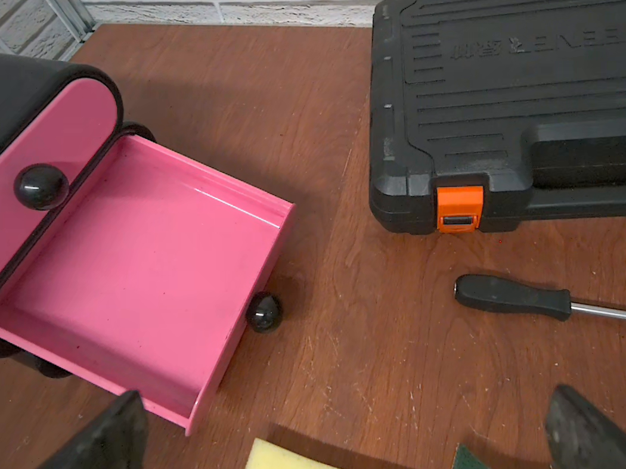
[request] Is nudging the screwdriver at column 515, row 297 to the right in the camera frame the way to close the gap between it and the gripper?
[reply] no
[request] If you stood in front of the camera looking at it, would the pink drawer at column 142, row 266 be on your right?
[reply] yes
